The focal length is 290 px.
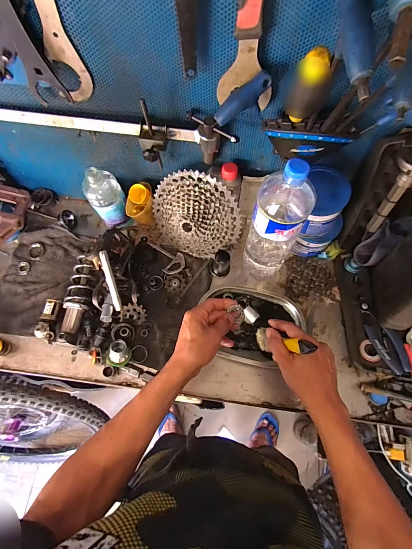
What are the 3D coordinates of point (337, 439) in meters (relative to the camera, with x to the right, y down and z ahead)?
(0.172, 0.217, 0.382)

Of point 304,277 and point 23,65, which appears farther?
point 304,277

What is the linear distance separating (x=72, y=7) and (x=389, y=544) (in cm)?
73.5

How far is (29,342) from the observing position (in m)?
0.610

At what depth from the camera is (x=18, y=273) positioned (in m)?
0.668

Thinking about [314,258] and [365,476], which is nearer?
[365,476]

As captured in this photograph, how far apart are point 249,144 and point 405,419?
1.909ft

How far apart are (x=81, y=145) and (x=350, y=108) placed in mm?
462

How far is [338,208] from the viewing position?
512mm

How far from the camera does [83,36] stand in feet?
1.301

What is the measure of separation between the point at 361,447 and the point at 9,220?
22.49 inches

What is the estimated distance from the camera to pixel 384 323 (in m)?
0.533

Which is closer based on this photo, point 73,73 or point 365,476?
point 365,476

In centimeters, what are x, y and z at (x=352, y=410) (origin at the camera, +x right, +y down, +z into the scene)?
(27.7, 25.7, 54.9)

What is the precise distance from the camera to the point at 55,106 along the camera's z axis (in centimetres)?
48.4

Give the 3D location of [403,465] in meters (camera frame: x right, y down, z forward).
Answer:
(0.663, 0.642, 0.976)

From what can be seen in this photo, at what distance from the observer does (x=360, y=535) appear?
338 mm

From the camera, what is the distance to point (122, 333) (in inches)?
23.23

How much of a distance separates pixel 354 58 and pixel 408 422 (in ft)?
1.953

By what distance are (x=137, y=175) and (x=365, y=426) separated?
108.6 centimetres

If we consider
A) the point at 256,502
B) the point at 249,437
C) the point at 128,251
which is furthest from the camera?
the point at 249,437

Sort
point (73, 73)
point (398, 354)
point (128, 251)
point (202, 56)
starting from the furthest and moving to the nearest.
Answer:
point (128, 251), point (398, 354), point (73, 73), point (202, 56)

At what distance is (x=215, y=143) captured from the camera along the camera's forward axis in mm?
495
